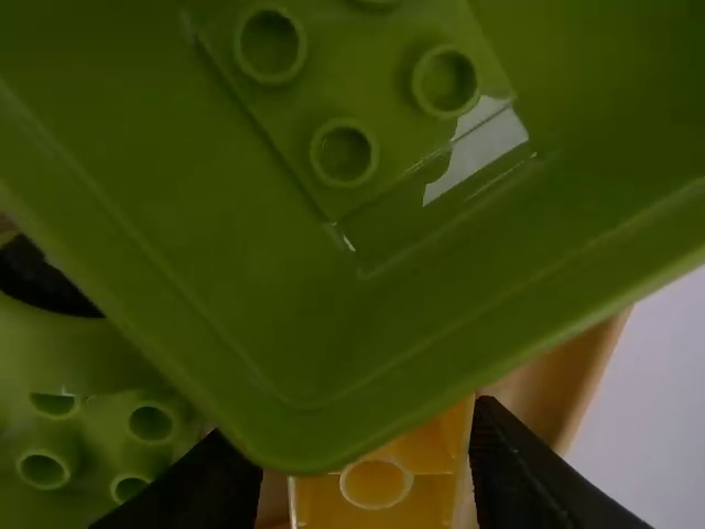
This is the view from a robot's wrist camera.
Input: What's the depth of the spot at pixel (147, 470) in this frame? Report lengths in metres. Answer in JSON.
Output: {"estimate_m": 0.073}
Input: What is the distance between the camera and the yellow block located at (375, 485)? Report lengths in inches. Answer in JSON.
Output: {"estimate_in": 3.2}
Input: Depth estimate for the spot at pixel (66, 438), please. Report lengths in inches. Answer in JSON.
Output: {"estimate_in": 2.8}
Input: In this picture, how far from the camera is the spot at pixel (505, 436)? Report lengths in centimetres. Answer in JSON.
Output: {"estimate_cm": 7.4}
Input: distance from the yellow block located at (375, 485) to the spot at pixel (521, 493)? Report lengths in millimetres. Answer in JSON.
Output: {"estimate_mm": 28}
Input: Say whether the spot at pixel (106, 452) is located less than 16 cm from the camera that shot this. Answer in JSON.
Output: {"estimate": true}
